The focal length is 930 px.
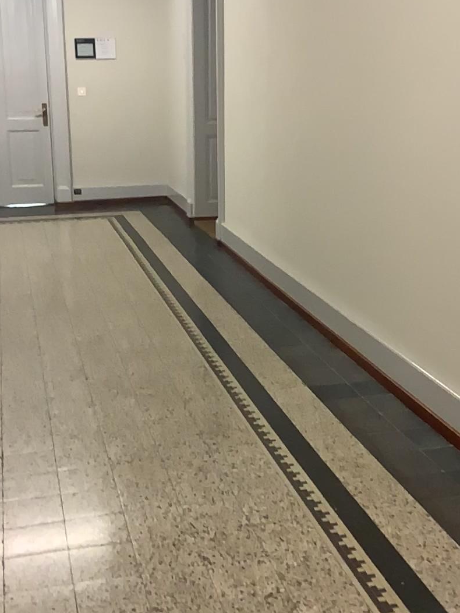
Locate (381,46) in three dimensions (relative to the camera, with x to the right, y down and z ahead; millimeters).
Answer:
(700, -1203, 4235)

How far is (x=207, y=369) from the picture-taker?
4.58 m

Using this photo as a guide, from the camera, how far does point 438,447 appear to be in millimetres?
3677

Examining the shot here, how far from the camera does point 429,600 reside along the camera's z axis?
2.67 meters

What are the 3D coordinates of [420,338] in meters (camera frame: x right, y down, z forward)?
(0.84, 0.14, 4.10)

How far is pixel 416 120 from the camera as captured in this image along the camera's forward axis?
3.94m

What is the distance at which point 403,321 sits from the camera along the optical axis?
4262mm

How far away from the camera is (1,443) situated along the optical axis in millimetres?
3758

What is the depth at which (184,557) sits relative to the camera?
9.62ft

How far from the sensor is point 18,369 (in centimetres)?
461

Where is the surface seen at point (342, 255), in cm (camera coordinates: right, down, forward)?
(60, -27, 495)

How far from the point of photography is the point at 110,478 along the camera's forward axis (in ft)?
11.3

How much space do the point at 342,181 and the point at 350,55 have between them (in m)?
0.65
